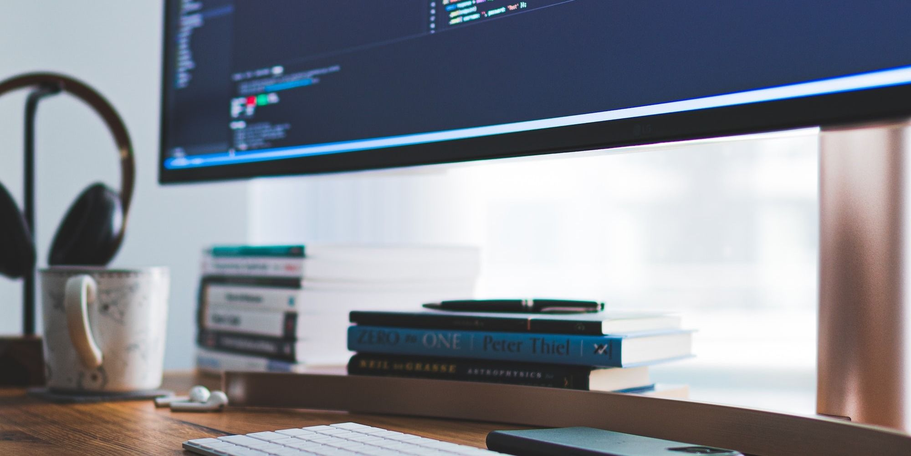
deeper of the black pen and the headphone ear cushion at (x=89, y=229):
The headphone ear cushion
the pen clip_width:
0.4 cm
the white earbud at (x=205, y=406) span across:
1.8 cm
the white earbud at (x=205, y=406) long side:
4.2 cm
